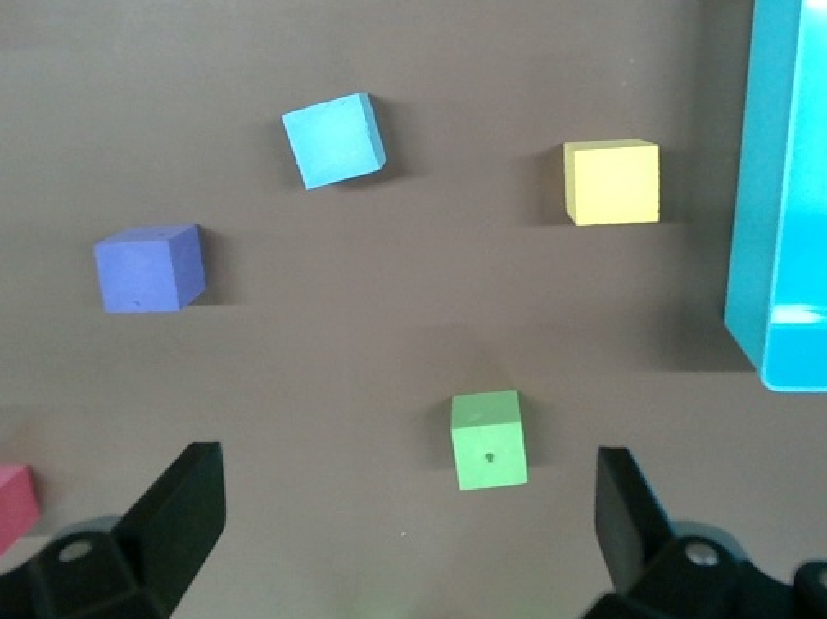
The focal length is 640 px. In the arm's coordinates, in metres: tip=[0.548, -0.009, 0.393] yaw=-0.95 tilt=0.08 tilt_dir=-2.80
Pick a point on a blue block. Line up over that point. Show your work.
Blue block: at (334, 138)
Where the gripper would land: (450, 209)
Offset right in the picture ≈ -0.086 m
Offset up in the picture ≈ 0.067 m
Picture right, in the arm's axes = (cos(yaw), sin(yaw)) = (cos(-0.95), sin(-0.95)) = (0.582, -0.813)
Picture up, in the arm's axes = (-sin(yaw), cos(yaw)) = (0.813, 0.582)
Move = offset right · picture right + offset up · picture up = -0.086 · (0.582, -0.813) + 0.067 · (0.813, 0.582) = (0.004, 0.109) m
New position = tip + move = (0.548, -0.009) + (0.004, 0.109) = (0.552, 0.100) m
Distance to move = √(0.004² + 0.109²) = 0.109 m
Lined up already (within 0.02 m)? 0.109 ≥ 0.02, so no
